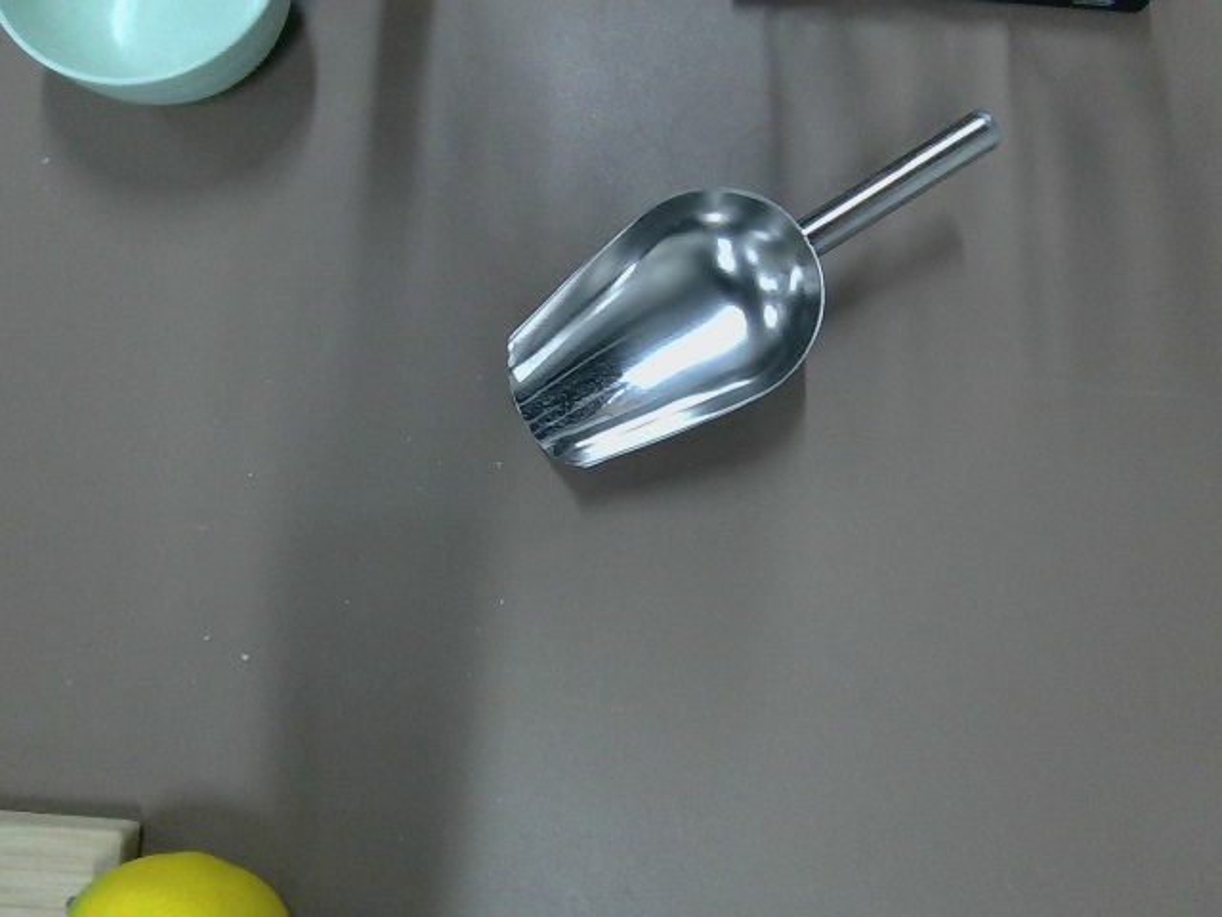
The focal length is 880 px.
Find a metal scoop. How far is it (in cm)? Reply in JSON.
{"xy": [671, 352], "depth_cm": 39.0}
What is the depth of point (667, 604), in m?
0.402
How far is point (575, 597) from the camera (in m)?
0.402
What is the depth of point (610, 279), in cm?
39.0
